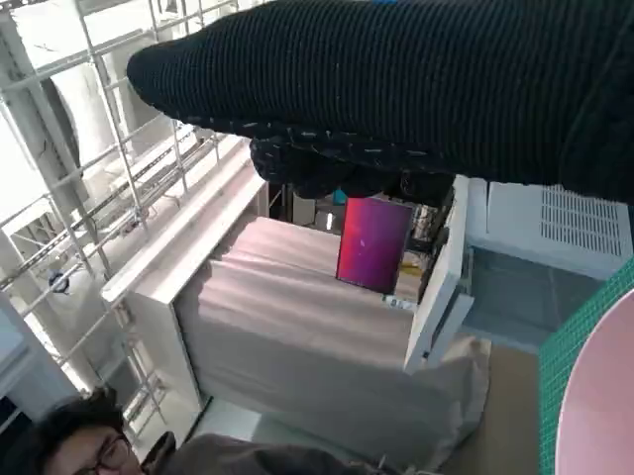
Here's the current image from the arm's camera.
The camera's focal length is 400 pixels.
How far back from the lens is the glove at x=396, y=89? Looks like 6.8 cm.
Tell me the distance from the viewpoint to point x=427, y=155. I'd estimate 7.3 cm.
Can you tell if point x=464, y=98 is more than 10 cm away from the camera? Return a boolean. false
